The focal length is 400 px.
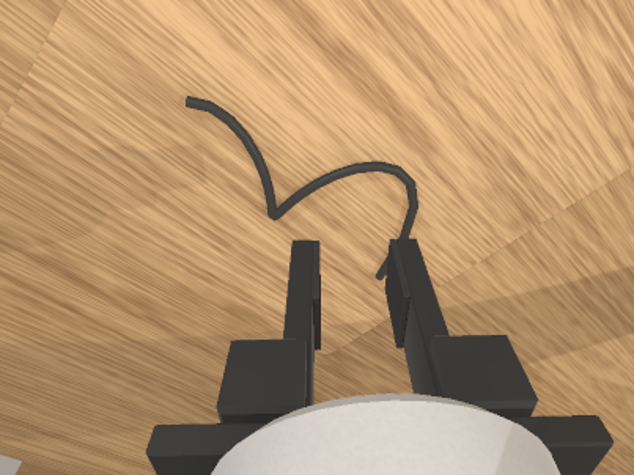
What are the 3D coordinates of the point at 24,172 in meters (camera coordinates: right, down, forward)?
(-0.180, -0.041, 0.251)

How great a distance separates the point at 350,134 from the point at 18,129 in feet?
0.63

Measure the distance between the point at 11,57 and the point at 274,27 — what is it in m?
0.14

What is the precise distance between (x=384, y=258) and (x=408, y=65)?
5.29 inches

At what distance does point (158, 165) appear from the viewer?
0.25 metres

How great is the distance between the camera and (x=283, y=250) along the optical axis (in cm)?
28.6

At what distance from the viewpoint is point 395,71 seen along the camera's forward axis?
0.680 feet

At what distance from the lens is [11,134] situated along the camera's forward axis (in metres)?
0.24

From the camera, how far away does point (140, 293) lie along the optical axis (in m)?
0.32

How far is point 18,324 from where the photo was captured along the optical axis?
0.34m

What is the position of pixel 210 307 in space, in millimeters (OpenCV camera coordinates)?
(-85, 56, 327)

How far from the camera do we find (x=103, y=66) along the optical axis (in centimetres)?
21.0

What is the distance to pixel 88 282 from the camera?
0.31 metres

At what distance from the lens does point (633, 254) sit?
0.928ft

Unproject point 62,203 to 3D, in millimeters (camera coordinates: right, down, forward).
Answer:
(-167, -23, 267)
